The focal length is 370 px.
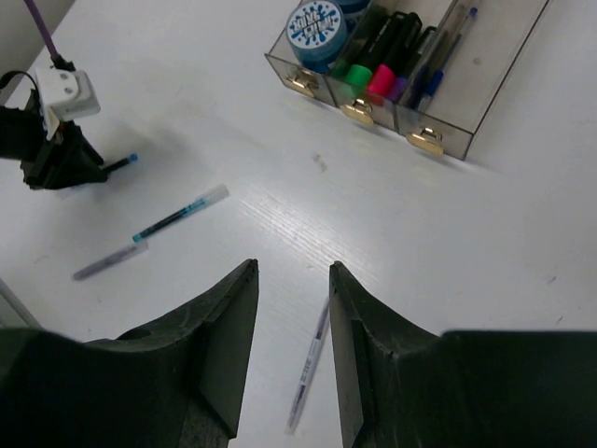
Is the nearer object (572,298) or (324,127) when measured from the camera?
(572,298)

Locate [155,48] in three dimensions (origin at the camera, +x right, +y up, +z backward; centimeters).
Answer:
(-22.6, 25.8, -54.1)

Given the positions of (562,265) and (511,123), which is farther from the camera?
(511,123)

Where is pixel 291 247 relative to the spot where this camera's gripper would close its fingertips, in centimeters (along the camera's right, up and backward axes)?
(-1.1, -1.1, -26.7)

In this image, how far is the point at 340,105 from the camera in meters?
0.42

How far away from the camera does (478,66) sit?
39.9 cm

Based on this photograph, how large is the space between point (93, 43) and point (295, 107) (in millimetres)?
383

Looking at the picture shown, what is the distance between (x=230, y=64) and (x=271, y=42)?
63mm

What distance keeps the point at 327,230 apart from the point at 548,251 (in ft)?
0.71

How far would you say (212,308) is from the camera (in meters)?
0.09

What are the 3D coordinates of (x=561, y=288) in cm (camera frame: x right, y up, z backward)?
(23.4, -6.2, -33.3)

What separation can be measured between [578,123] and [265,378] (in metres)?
0.41

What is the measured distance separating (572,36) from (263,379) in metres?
0.49

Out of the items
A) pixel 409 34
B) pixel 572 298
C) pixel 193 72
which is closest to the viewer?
pixel 572 298

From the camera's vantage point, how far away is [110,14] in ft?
1.92

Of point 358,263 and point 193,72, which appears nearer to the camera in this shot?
point 358,263

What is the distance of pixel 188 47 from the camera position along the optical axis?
0.52 m

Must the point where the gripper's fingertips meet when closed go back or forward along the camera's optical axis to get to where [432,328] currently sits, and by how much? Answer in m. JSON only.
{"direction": "forward", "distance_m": 0.208}

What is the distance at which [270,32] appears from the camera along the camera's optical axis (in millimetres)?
487

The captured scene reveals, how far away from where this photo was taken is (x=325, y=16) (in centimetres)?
38.2

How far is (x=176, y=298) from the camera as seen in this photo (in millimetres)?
444

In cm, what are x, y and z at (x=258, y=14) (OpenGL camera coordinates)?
(-6.6, 28.4, -50.0)

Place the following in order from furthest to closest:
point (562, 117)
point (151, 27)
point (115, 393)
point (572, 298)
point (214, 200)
point (151, 27) → point (214, 200) → point (562, 117) → point (572, 298) → point (115, 393)

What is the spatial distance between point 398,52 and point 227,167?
9.52 inches

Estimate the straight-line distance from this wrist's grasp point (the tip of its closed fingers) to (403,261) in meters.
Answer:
0.25

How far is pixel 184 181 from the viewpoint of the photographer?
0.48 metres

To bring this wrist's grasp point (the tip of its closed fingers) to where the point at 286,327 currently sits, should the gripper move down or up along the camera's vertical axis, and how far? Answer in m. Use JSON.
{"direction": "down", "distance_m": 0.096}
